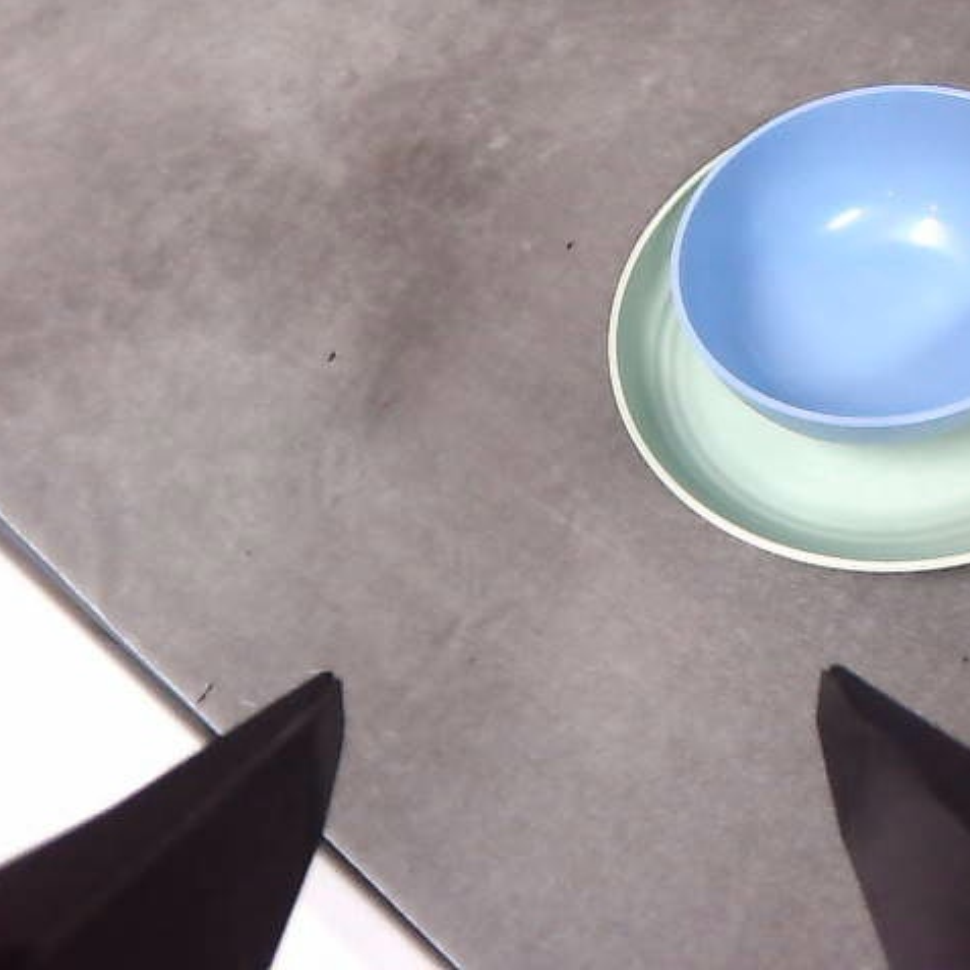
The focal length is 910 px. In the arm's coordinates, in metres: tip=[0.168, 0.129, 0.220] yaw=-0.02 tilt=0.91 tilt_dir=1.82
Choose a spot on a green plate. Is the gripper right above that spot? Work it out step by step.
Green plate: pixel (958, 497)
Spot straight below the gripper: (775, 862)
Gap right in the picture ≈ 0.075 m
Gap up in the picture ≈ 0.117 m
Picture right, in the arm's axes = (cos(yaw), sin(yaw)) = (cos(-0.02), sin(-0.02)) = (1.000, -0.020)
Picture up, in the arm's axes = (-sin(yaw), cos(yaw)) = (0.020, 1.000)
Move = gap right * picture right + gap up * picture up = 0.075 * (1.000, -0.020) + 0.117 * (0.020, 1.000) = (0.077, 0.116) m
Goal = tip + move = (0.168, 0.129) + (0.077, 0.116) = (0.245, 0.245) m
Length of the move = sqrt(0.077^2 + 0.116^2) = 0.139 m
Lined up (within 0.02 m)? 0.139 >= 0.02, so no
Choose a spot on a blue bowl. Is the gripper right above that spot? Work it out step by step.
Blue bowl: pixel (885, 259)
Spot straight below the gripper: (775, 862)
Gap right in the picture ≈ 0.066 m
Gap up in the picture ≈ 0.223 m
Picture right, in the arm's axes = (cos(yaw), sin(yaw)) = (cos(-0.02), sin(-0.02)) = (1.000, -0.020)
Picture up, in the arm's axes = (-sin(yaw), cos(yaw)) = (0.020, 1.000)
Move = gap right * picture right + gap up * picture up = 0.066 * (1.000, -0.020) + 0.223 * (0.020, 1.000) = (0.070, 0.222) m
Goal = tip + move = (0.168, 0.129) + (0.070, 0.222) = (0.238, 0.351) m
Length of the move = sqrt(0.070^2 + 0.222^2) = 0.233 m
Lined up (within 0.02 m)? 0.233 >= 0.02, so no
